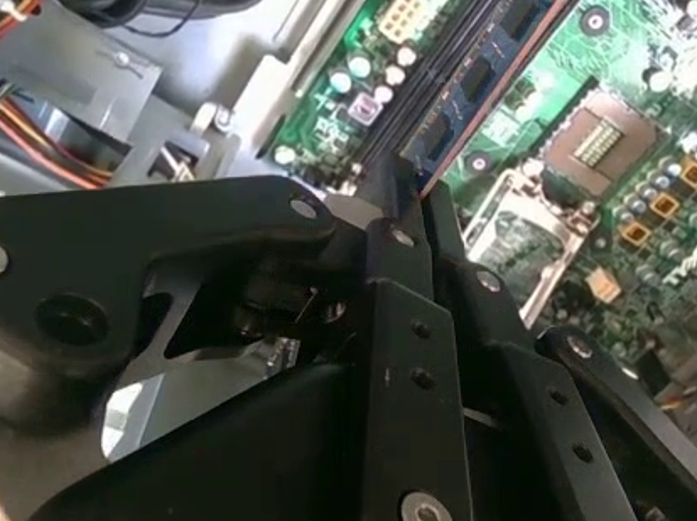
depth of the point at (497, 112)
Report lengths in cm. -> 27.6 centimetres
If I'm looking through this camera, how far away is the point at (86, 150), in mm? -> 283 millimetres
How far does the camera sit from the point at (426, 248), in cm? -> 12.1 centimetres
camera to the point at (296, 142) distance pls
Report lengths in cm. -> 28.5 centimetres
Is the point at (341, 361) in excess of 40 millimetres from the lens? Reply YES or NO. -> YES
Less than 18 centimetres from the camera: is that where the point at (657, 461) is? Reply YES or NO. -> YES
